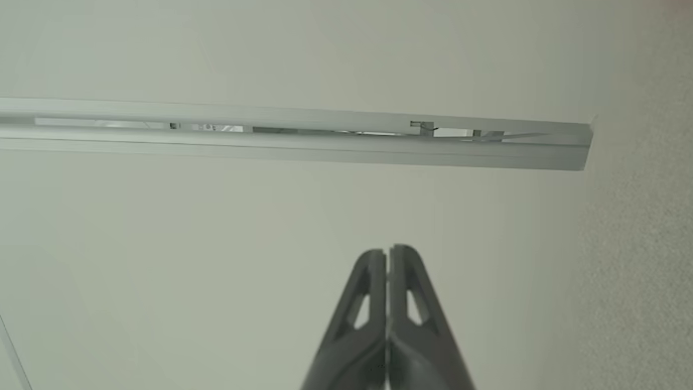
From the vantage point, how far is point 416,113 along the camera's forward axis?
70.2 centimetres

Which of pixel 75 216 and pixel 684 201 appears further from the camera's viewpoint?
pixel 75 216

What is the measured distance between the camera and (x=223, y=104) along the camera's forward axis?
28.36 inches

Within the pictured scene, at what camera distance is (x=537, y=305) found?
0.781 meters

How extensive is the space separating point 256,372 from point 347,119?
0.486 meters

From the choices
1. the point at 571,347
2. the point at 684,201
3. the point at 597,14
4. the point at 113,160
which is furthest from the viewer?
the point at 113,160

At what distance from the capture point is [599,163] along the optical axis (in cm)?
33.7

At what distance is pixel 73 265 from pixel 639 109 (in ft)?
2.760

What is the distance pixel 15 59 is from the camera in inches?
27.97

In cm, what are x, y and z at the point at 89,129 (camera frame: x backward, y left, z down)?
(-73.8, 36.5, -9.2)

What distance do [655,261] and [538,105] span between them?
475mm

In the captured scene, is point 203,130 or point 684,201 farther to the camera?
point 203,130

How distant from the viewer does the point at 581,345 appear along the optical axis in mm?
338

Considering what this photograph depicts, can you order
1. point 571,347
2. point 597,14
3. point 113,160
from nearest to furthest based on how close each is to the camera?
point 571,347 < point 597,14 < point 113,160

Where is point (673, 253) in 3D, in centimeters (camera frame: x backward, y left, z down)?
(-22.9, -15.9, 2.8)

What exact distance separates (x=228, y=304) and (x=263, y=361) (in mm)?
126

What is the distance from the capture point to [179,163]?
0.754 meters

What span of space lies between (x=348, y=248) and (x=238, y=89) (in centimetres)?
28.5

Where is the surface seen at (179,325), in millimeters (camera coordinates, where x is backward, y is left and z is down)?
(-862, 284, 223)

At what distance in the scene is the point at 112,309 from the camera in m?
0.860

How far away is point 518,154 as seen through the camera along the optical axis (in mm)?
710

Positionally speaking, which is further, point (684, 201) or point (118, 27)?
point (118, 27)

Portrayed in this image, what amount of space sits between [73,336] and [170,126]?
0.440m
